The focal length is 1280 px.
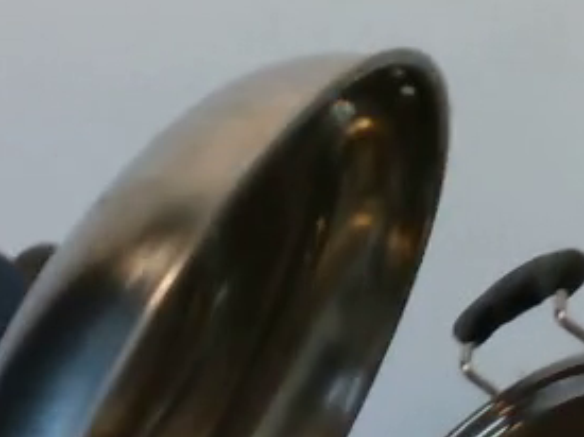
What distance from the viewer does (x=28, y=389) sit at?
25.6 cm

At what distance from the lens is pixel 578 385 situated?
1.635 ft

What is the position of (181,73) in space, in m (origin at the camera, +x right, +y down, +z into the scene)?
(-0.056, -0.075, 0.661)

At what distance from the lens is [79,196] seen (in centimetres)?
72.4

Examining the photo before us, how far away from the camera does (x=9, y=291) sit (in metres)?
0.35

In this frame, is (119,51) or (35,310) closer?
(35,310)

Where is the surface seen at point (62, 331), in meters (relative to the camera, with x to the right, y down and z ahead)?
(-0.045, 0.022, 0.258)

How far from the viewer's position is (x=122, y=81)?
672 millimetres

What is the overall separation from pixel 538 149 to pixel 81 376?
1.416ft

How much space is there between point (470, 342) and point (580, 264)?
7.0cm

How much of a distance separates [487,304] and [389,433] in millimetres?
280

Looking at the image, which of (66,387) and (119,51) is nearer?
(66,387)

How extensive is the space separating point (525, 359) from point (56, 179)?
28.5 cm

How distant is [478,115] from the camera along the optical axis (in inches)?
25.24

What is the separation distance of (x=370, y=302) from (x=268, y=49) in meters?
0.29

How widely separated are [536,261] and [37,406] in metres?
0.31

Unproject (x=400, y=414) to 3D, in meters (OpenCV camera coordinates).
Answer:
(0.067, 0.121, 0.792)

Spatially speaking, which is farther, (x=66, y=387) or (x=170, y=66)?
(x=170, y=66)

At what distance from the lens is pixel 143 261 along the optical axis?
0.849 ft

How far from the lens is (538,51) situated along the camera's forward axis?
0.61m

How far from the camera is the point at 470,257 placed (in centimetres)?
70.2
